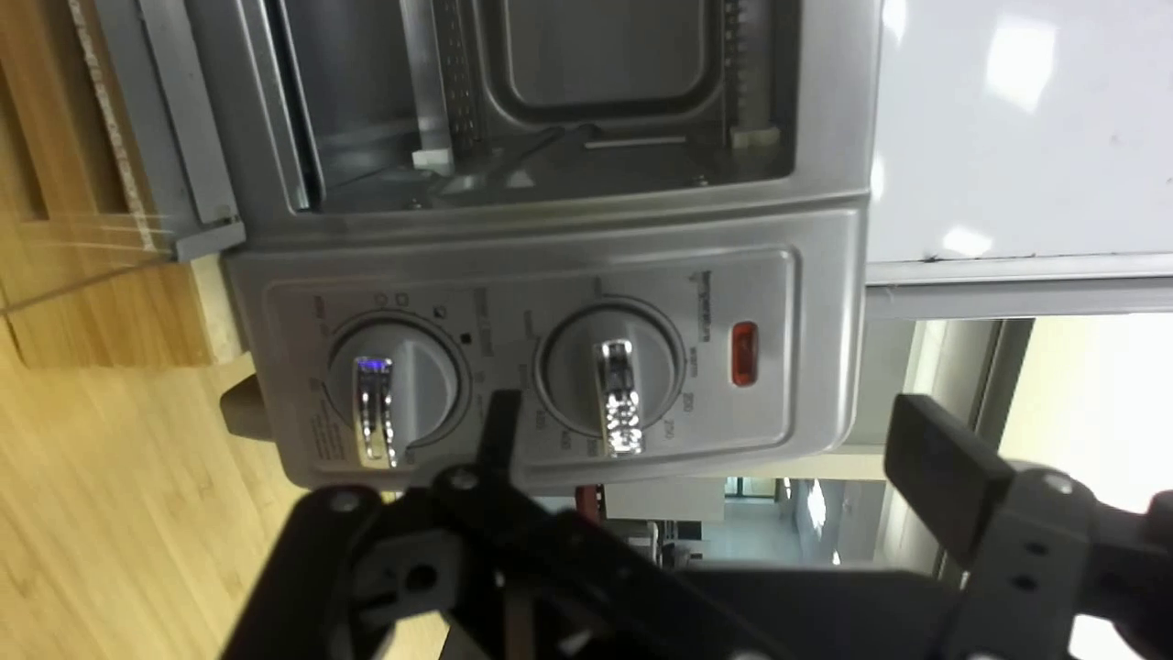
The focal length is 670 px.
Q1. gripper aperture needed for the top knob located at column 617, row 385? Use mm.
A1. 38

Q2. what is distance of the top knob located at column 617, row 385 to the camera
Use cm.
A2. 16.7

